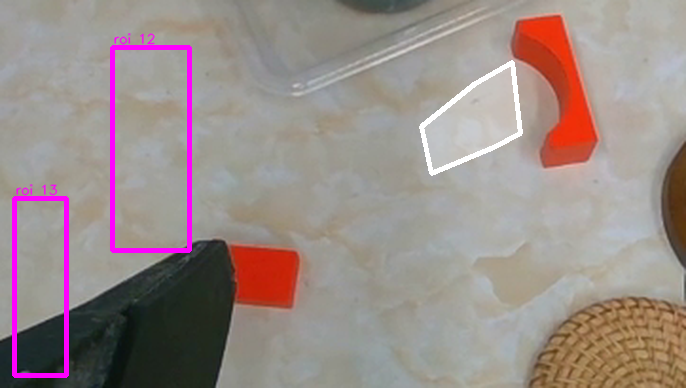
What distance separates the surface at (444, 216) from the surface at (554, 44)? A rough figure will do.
11 cm or so.
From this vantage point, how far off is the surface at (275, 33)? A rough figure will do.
Around 45 cm.
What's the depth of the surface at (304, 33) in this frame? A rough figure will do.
The camera is 45 cm from the surface at (304, 33).
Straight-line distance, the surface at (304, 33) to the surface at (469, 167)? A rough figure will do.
It's about 12 cm.
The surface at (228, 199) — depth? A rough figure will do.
Looks like 42 cm.
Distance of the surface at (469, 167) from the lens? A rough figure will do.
It's about 41 cm away.
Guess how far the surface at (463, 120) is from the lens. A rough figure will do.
Depth: 42 cm.
